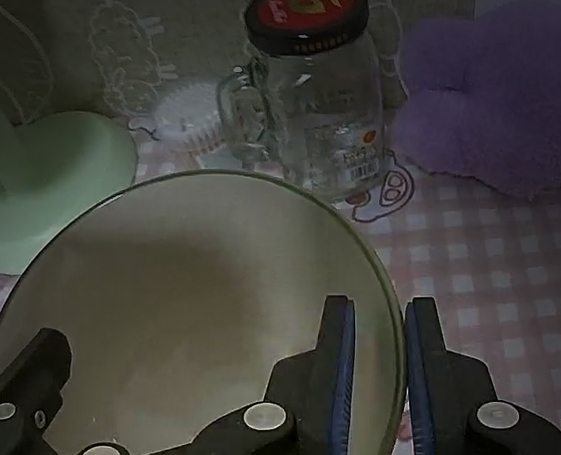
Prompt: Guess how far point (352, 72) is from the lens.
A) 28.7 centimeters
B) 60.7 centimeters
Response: A

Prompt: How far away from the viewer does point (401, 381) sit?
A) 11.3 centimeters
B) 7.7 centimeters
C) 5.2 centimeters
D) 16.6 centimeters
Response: A

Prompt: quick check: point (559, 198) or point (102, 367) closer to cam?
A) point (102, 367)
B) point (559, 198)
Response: A

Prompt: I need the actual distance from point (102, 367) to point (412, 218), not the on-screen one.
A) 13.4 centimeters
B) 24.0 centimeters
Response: B

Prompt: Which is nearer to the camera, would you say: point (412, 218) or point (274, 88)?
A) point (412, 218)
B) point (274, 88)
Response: B

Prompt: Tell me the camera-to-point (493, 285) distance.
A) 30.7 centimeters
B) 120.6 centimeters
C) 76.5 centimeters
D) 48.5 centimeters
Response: A

